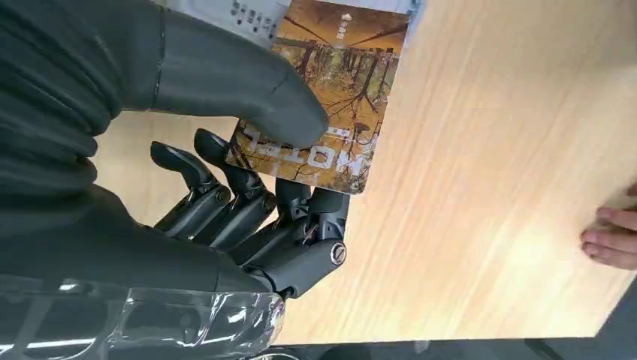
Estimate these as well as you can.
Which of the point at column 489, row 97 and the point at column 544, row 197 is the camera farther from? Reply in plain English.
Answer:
That's the point at column 544, row 197.
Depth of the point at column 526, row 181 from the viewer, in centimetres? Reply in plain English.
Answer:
29.7 cm.
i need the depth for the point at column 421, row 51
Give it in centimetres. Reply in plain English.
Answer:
Maybe 21.7 cm.
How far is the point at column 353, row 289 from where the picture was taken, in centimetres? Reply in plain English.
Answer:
Roughly 27.7 cm.
